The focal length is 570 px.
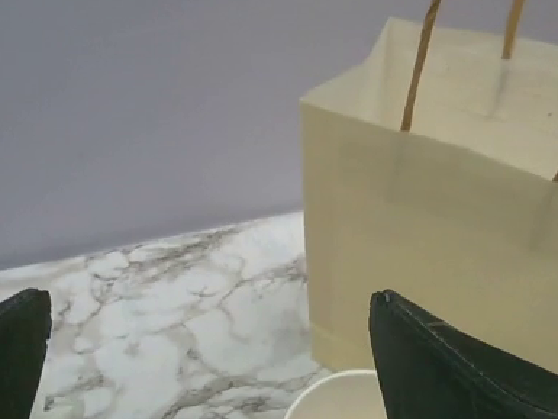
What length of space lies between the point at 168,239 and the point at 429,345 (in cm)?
54.8

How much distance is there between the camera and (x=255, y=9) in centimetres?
48.9

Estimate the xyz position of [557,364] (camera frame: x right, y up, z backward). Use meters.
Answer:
(0.159, -0.089, -0.333)

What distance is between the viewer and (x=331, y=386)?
0.318 metres

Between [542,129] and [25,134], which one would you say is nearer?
[542,129]

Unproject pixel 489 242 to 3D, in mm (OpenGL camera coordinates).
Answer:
(111, -18, -309)

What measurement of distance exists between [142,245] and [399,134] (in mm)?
403

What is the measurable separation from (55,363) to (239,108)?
305 millimetres

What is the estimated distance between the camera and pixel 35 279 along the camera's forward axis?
60.8 cm

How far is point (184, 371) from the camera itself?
0.511m

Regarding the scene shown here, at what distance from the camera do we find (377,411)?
1.097 feet

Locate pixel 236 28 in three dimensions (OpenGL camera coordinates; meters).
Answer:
(-0.037, 0.156, -0.496)

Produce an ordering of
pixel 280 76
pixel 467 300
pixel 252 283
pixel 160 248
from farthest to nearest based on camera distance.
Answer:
pixel 160 248
pixel 252 283
pixel 280 76
pixel 467 300

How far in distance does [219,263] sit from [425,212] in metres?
0.322

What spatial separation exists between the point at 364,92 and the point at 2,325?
0.275m

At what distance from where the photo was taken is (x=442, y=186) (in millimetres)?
305

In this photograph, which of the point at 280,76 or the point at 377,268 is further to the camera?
the point at 280,76

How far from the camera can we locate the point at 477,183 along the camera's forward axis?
0.956 feet

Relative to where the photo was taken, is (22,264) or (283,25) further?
(22,264)

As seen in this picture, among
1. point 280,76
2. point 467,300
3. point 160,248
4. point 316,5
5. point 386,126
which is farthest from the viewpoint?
point 160,248

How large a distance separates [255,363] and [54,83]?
310mm

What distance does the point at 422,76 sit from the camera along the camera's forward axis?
0.390m

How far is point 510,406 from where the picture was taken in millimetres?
79
